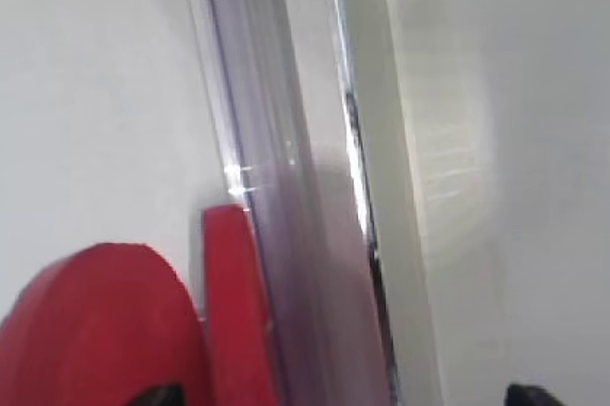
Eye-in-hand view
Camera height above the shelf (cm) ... 16.7
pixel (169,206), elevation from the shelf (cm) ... 0.0
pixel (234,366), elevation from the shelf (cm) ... 7.0
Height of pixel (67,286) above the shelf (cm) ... 6.0
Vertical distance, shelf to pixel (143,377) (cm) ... 4.4
